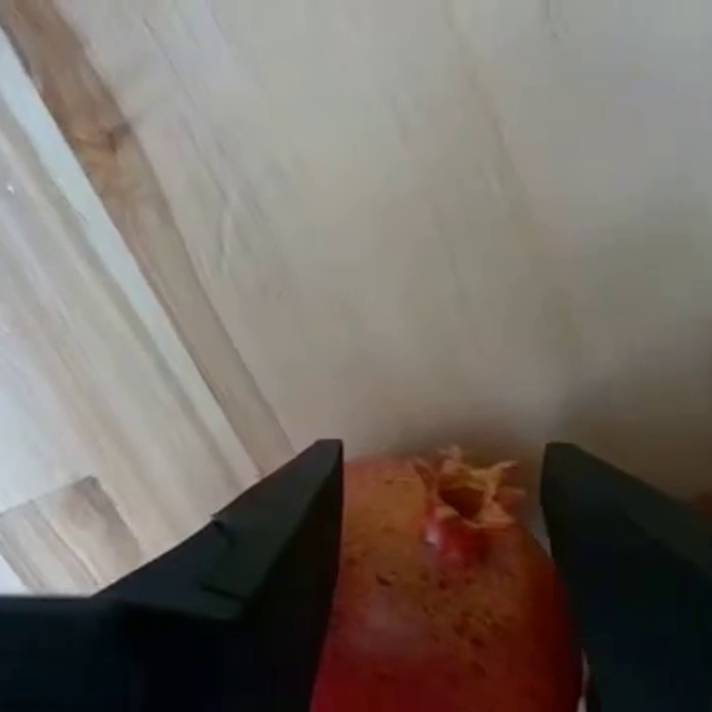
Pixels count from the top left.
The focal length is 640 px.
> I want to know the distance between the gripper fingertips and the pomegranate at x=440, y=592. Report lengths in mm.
20
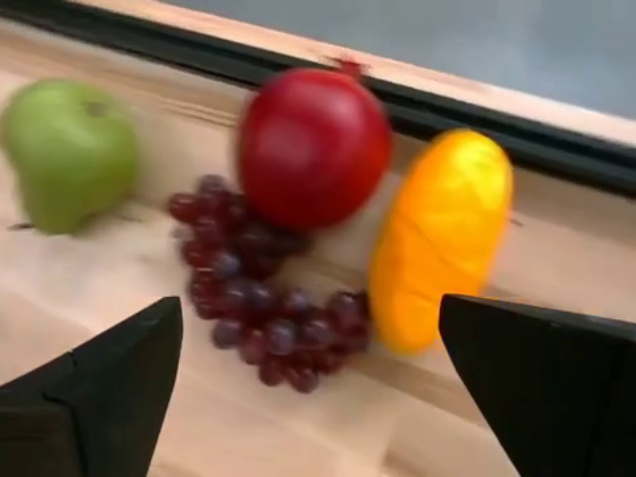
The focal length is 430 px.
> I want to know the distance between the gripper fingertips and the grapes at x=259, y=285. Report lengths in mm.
109
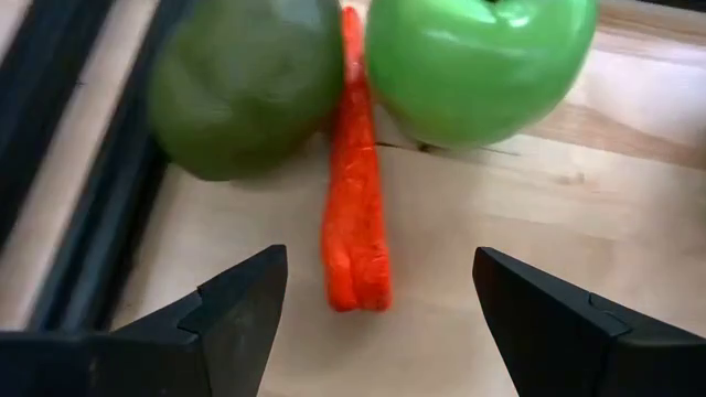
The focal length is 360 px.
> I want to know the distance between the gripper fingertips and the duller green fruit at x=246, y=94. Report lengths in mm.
74
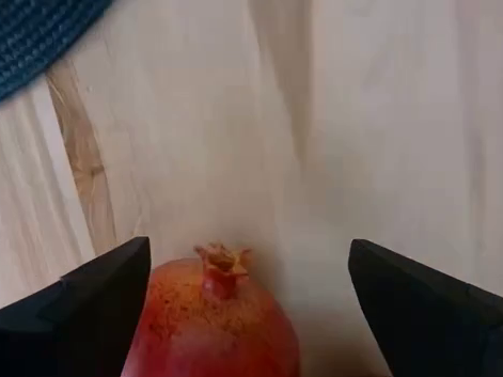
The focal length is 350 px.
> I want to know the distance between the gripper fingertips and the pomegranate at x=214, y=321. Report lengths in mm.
29
